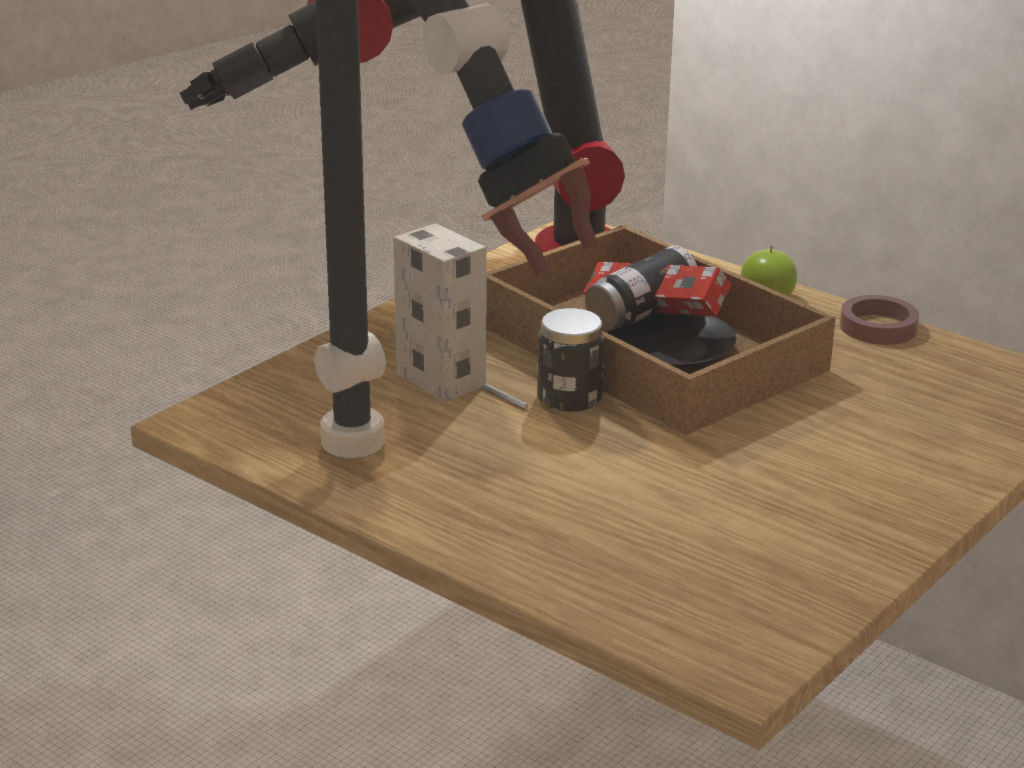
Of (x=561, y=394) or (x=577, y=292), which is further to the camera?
(x=577, y=292)

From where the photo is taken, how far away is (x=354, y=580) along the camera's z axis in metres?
3.115

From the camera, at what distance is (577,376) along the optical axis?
2112mm

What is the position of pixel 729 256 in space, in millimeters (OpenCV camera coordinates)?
(353, -207, 2879)

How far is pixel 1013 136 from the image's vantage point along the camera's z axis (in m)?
2.487

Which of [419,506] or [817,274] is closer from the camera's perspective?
[419,506]

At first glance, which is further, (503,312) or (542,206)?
(542,206)

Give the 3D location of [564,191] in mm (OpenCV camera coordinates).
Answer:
(72, -263, 2422)

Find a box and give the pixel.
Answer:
[440,311]

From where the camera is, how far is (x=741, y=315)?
91.48 inches

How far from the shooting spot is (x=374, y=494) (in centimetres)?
197.0

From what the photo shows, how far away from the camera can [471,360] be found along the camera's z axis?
2.163 meters

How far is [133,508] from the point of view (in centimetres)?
331.6

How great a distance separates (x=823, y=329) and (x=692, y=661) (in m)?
0.634

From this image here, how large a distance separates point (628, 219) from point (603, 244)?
2153 millimetres

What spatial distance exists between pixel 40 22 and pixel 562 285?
349.1 cm

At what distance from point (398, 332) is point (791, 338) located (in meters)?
0.482

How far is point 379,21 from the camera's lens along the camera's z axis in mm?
2250
